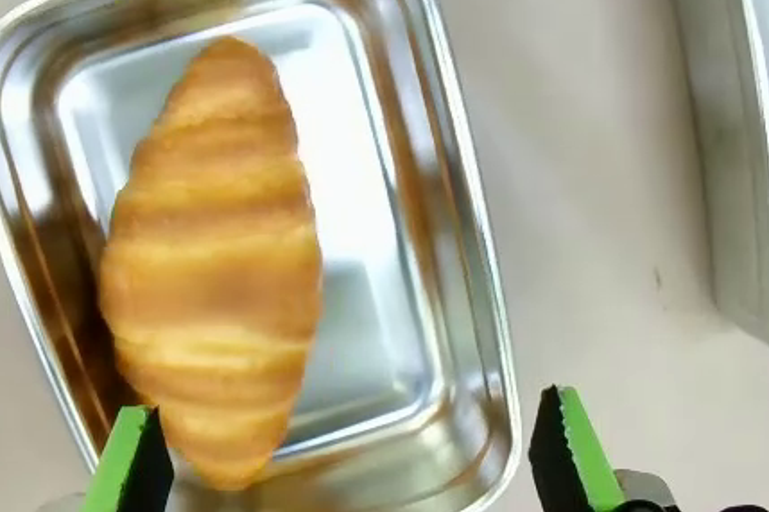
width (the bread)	6.5 centimeters
